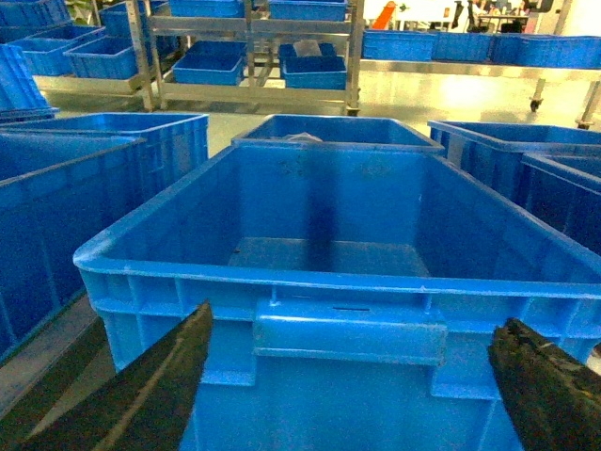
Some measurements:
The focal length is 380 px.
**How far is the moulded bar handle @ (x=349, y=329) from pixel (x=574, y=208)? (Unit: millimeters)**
around 428 mm

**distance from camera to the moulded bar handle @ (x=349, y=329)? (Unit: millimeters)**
around 196 mm

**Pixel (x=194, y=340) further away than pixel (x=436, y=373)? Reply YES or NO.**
NO

